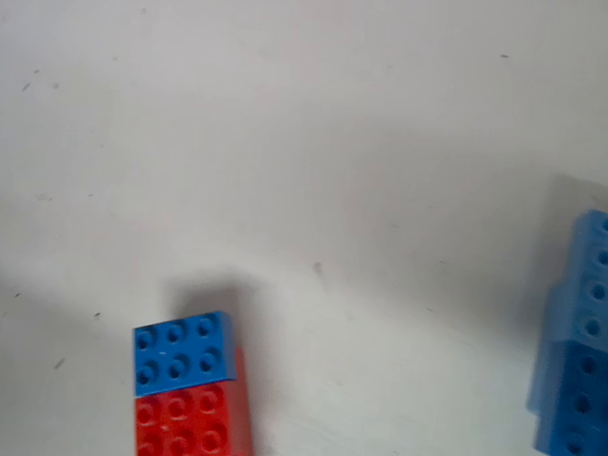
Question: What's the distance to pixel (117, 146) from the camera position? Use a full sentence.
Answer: The distance from the camera to pixel (117, 146) comes out to 28.6 centimeters.

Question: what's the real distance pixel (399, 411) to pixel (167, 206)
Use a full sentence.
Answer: The estimated distance from pixel (167, 206) to pixel (399, 411) is 17.3 centimeters.

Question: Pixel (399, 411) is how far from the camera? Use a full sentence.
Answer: The camera sees pixel (399, 411) at a depth of 24.1 centimeters.

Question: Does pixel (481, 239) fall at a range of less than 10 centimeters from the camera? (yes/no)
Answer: No

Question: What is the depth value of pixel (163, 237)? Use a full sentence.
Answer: In this image, the depth of pixel (163, 237) is roughly 27.2 centimeters.

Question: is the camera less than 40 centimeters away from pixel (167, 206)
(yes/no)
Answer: Yes

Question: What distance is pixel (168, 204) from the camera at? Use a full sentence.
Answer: From where the picture was taken, pixel (168, 204) is about 27.5 centimeters away.

